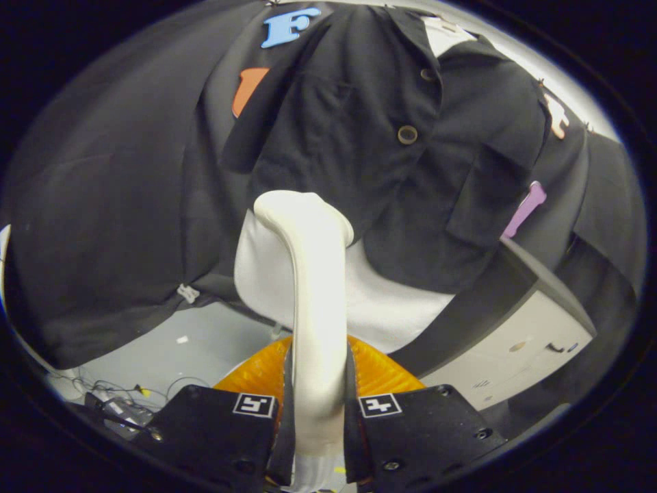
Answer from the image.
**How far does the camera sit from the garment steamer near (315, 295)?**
approximately 12.1 cm

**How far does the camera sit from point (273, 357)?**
approximately 10.2 cm

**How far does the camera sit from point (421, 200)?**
approximately 25.0 cm

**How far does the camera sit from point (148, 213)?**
approximately 63.9 cm

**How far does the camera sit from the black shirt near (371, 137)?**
approximately 22.7 cm

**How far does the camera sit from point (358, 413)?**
approximately 5.5 cm

